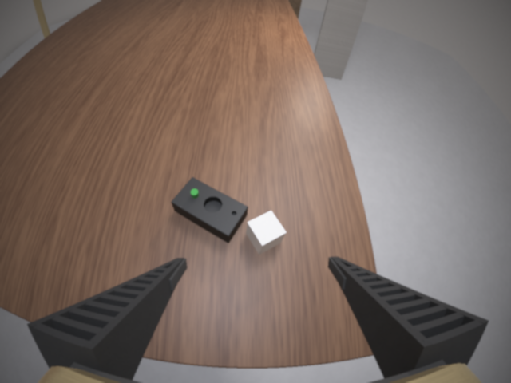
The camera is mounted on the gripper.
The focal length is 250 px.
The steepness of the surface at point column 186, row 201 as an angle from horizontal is 0 deg.
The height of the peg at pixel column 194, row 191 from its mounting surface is 0.3 in.
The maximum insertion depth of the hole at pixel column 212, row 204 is 0.4 in.
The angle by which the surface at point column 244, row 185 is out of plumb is 90 deg.
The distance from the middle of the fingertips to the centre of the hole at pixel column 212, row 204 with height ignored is 3.8 in.
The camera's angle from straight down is 33 deg.
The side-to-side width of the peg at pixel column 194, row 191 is 0.3 in.
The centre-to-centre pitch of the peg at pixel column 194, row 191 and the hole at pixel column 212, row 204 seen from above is 0.9 in.
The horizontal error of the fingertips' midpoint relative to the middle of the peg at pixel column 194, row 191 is 4.6 in.
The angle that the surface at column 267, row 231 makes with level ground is 0 deg.
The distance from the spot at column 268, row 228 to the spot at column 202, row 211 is 2.9 in.
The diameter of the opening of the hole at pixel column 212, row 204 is 0.8 in.
